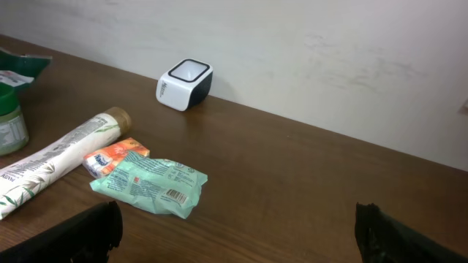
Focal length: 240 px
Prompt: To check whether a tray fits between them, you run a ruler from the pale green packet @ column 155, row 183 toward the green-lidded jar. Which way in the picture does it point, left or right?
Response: Left.

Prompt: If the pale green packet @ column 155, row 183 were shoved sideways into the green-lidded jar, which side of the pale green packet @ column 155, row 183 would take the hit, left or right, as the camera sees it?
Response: Left.

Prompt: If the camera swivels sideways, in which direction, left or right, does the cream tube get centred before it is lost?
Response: Left.

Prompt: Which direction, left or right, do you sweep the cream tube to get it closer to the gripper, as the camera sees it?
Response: Right.

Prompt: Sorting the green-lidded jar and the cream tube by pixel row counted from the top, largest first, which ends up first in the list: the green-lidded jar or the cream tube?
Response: The cream tube.

